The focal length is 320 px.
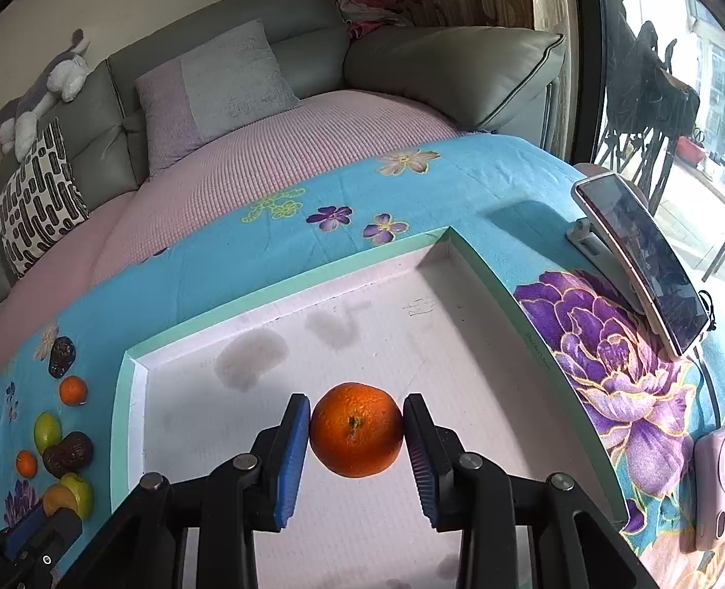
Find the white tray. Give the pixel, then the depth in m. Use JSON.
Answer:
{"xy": [121, 405], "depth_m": 0.183}

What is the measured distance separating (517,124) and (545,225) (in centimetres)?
33.9

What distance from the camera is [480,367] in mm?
184

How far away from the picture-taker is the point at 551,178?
30.4 cm

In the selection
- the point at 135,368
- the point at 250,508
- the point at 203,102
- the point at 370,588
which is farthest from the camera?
the point at 203,102

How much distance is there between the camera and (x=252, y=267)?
290 mm

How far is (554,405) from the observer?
14.9cm

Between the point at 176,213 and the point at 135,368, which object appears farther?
the point at 176,213

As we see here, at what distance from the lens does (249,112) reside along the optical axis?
0.612 meters

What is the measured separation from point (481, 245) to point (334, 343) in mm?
147

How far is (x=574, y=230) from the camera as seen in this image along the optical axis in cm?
24.5

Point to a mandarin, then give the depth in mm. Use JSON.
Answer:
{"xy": [356, 429], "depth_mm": 106}

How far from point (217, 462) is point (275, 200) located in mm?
299

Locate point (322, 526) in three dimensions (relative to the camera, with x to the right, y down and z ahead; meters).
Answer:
(-0.022, 0.127, 0.137)

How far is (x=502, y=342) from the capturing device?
0.191m

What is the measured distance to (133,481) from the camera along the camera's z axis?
0.506ft

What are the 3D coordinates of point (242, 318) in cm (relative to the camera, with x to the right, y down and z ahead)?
(-9.3, 1.7, 23.0)

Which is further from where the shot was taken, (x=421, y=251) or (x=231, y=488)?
(x=421, y=251)

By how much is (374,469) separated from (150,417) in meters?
0.204
